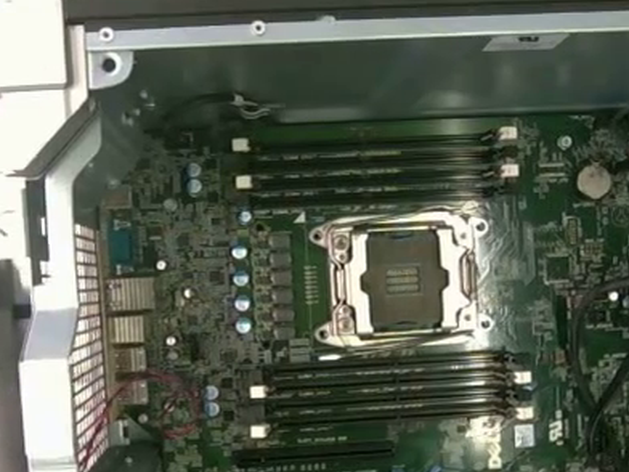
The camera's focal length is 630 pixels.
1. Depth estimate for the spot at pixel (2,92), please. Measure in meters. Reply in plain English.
From where the picture was taken, the spot at pixel (2,92) is about 0.207 meters away.
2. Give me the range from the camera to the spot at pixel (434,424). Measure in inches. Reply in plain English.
The spot at pixel (434,424) has a depth from the camera of 14.2 inches.
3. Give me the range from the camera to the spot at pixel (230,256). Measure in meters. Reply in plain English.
Along the camera's viewing axis, the spot at pixel (230,256) is 0.356 meters out.
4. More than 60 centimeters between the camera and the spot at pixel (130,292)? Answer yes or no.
No
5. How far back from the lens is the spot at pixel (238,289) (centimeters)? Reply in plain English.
The estimated depth of the spot at pixel (238,289) from the camera is 35.4 centimeters.
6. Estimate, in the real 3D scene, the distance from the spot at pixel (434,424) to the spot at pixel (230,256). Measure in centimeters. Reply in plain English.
The spot at pixel (230,256) lies at a distance from the spot at pixel (434,424) of about 15.2 centimeters.
